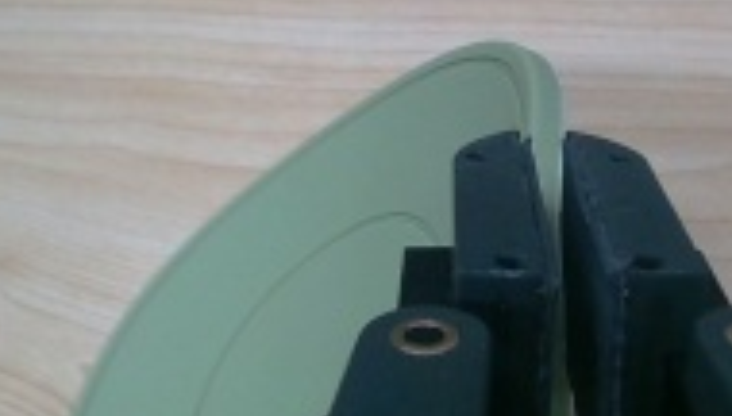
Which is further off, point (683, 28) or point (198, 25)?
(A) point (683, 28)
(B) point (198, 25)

B

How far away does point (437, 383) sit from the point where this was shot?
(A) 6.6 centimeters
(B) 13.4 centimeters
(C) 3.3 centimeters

A

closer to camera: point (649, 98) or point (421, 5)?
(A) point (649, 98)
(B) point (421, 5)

A

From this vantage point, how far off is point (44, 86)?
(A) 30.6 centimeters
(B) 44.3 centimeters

A

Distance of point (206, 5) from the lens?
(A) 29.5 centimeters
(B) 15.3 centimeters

A

